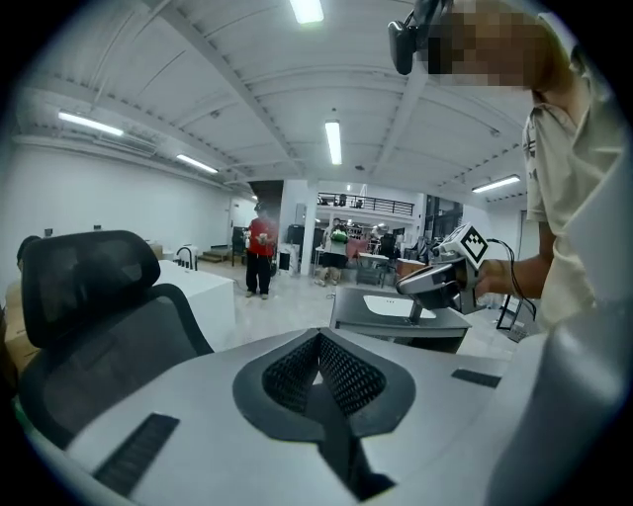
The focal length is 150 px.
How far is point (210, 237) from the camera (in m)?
4.693
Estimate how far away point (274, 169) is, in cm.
381.6
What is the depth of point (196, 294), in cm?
101.0
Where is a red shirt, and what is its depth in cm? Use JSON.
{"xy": [260, 225], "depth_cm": 214.2}
